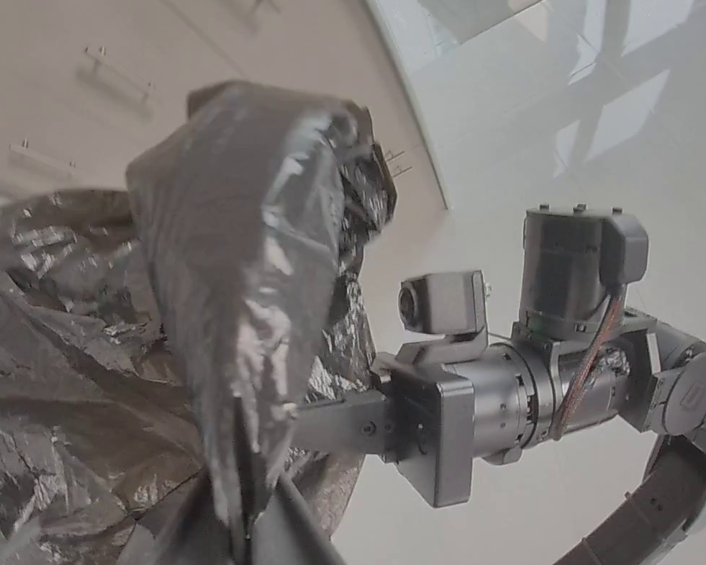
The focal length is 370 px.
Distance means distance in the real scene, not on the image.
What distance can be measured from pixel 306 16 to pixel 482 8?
112.3 cm

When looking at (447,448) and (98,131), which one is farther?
(98,131)

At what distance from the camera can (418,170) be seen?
994 mm

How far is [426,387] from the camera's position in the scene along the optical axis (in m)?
0.142

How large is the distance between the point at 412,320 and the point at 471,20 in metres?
1.532

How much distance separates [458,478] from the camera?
13.7 centimetres

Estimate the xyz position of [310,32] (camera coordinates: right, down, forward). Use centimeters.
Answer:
(-4.5, -38.2, 50.5)

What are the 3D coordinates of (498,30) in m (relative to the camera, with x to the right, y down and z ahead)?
(0.635, -0.965, 1.319)

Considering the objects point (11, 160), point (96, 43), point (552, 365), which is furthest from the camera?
point (11, 160)

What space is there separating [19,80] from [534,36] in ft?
5.439

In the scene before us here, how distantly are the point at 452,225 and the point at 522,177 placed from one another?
0.285 m

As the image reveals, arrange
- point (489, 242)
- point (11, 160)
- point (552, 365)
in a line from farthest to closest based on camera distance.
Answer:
point (489, 242) > point (11, 160) > point (552, 365)

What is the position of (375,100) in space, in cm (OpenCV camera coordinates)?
(5.7, -35.2, 69.8)

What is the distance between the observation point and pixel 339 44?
0.545 metres

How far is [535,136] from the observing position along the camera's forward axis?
4.014 ft

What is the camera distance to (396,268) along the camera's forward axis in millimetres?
1275

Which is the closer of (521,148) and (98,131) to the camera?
(98,131)

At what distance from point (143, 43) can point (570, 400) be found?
59.1cm

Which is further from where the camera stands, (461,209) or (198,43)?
(461,209)

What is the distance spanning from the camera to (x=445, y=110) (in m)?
1.332

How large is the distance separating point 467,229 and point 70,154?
1.126 metres

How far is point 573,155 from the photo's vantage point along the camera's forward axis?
114.8 centimetres

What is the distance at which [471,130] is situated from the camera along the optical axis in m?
1.289
